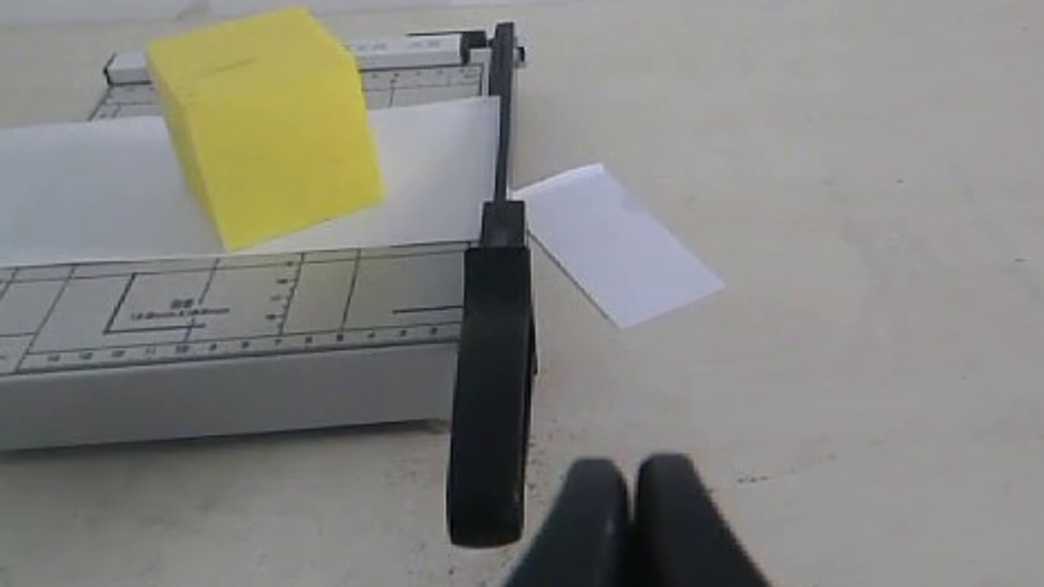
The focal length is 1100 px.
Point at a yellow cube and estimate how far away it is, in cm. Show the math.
Pixel: (262, 92)
Edges: (238, 20), (303, 227)
Span in pixels = sqrt((303 - 238)**2 + (227 - 20)**2) = 217 px
Actual span ~ 8.2 cm
Depth = focal length * actual span / span in pixels = 1100 * 8.2 / 217 = 41.6 cm
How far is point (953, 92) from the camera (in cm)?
56.0
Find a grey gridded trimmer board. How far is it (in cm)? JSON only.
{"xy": [52, 355], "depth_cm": 35.9}
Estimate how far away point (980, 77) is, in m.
0.572
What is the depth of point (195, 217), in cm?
42.0
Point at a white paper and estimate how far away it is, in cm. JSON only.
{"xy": [592, 226], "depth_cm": 47.4}
